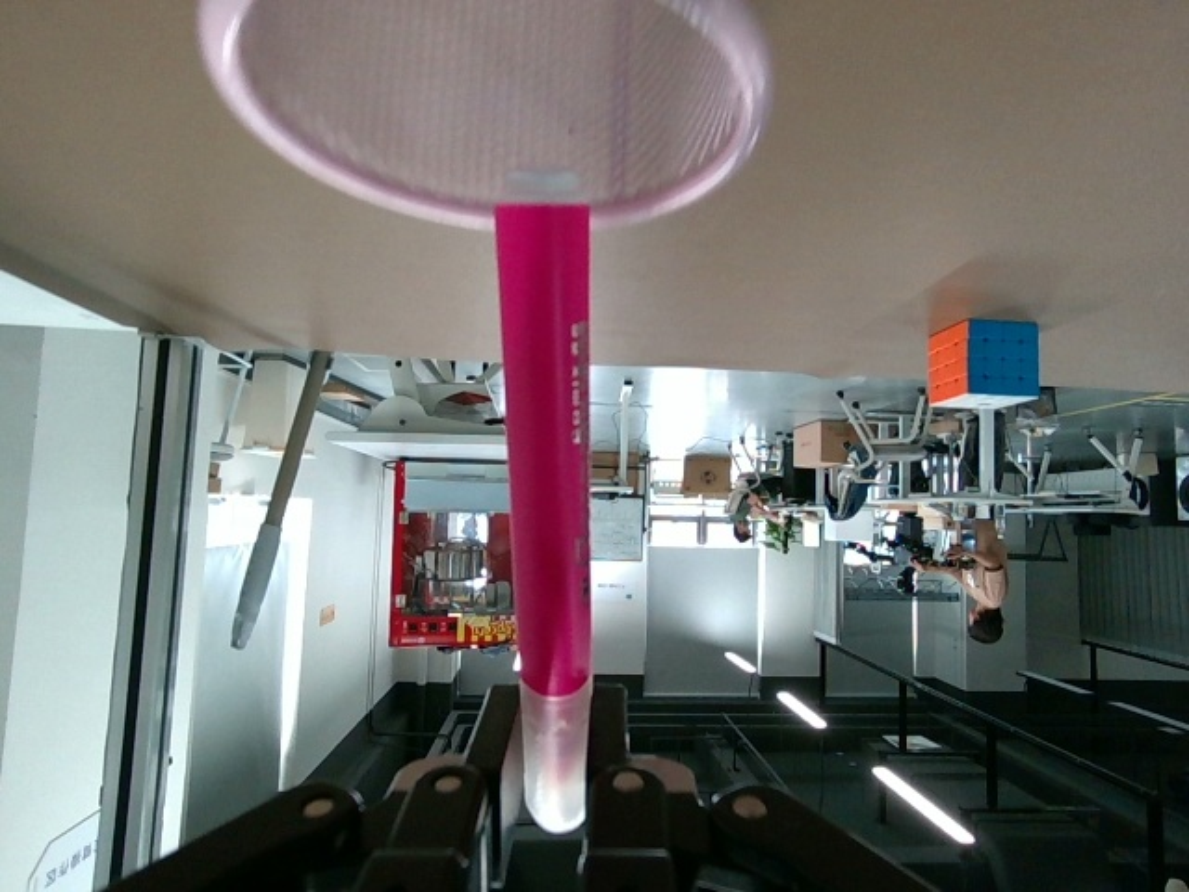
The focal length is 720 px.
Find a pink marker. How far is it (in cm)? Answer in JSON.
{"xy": [548, 467], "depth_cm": 11.4}
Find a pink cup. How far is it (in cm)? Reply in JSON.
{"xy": [480, 103], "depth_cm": 12.2}
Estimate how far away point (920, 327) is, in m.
0.603
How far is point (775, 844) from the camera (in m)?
0.100
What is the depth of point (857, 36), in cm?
24.1
